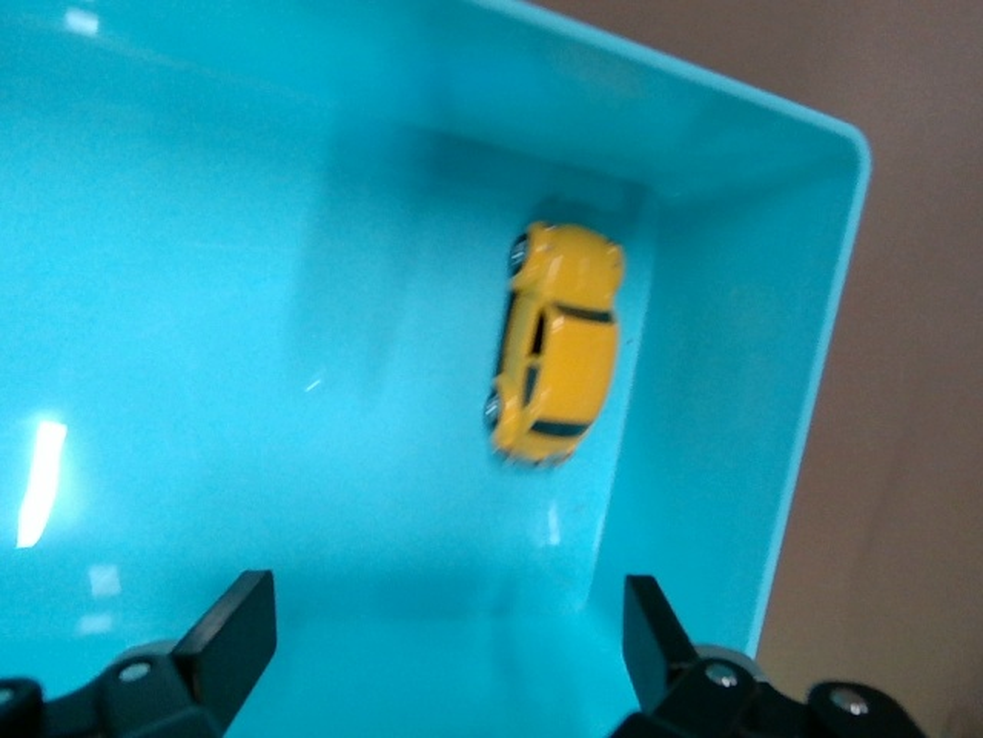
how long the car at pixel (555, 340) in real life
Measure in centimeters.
Maybe 10.8 centimeters.
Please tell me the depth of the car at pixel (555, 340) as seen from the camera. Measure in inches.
Looks like 9.8 inches.
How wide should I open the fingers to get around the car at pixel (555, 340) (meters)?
Something like 0.051 meters.
